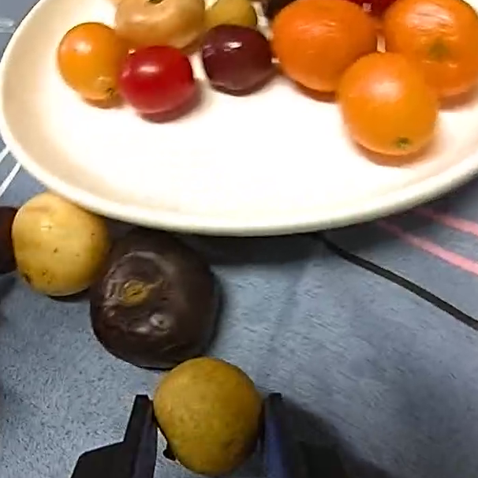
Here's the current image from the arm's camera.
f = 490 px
If detections are sorted by top-left-origin y in descending order, which comes first, the small yellow-green fruit at (208,425) or the dark purple fruit at (153,299)? Answer: the small yellow-green fruit
To focus on the pale yellow fruit at (58,244) instead of the small yellow-green fruit at (208,425), should a photographer set the lens nearer or farther? Answer: farther
From the middle of the image, which direction, left or right, should a sideways sweep go so that it meets the pale yellow fruit at (58,244) on its way to the border? Answer: left
Which way should the dark purple fruit at (153,299) be pushed to move it toward the middle of the photo, left or right? Answer: right
Looking through the camera, which side of the dark purple fruit at (153,299) does the pale yellow fruit at (58,244) not sit on, right or left? Answer: right
Would the pale yellow fruit at (58,244) lead if the small yellow-green fruit at (208,425) and the pale yellow fruit at (58,244) got reeled in toward the camera together? Answer: no
